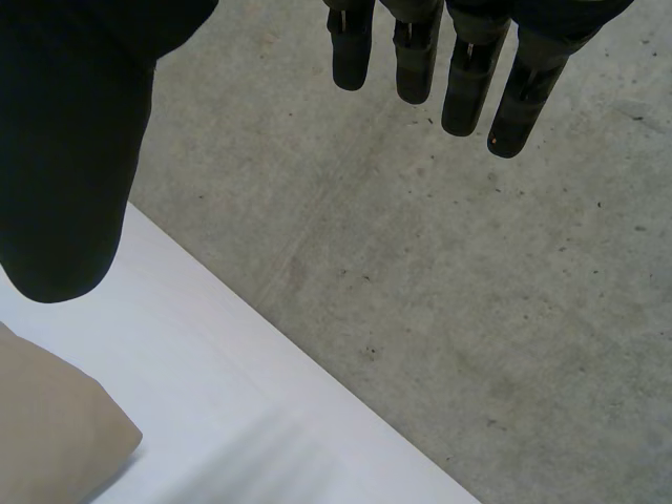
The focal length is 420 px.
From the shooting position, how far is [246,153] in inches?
29.33

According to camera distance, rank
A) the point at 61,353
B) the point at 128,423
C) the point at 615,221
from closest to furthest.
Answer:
the point at 128,423, the point at 61,353, the point at 615,221

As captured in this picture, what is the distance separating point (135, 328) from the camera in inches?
19.30

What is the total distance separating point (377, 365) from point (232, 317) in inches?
9.61

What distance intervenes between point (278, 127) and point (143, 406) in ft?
1.635

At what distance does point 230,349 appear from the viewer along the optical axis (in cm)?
57.1

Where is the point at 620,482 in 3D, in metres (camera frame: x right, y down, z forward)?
(0.386, 0.314, 0.551)

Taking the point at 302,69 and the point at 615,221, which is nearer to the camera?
the point at 615,221

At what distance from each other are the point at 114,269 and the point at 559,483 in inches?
27.27

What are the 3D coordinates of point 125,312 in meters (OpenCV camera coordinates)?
(-0.254, 0.078, 0.506)

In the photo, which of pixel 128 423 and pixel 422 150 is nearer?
pixel 128 423

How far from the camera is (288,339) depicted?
706mm

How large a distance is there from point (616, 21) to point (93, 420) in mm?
753

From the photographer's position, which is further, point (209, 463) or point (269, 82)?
point (269, 82)

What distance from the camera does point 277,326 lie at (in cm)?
72.3

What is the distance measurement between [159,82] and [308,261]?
0.477 m

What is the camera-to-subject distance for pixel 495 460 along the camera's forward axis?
60.4 cm

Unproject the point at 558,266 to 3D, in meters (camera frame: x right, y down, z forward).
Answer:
(0.317, 0.025, 0.577)

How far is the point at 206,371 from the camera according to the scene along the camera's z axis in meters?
0.497

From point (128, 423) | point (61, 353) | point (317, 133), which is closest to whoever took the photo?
point (128, 423)

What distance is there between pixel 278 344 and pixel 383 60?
0.488m

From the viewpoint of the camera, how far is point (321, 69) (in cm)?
69.6

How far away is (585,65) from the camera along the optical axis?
1.854 ft
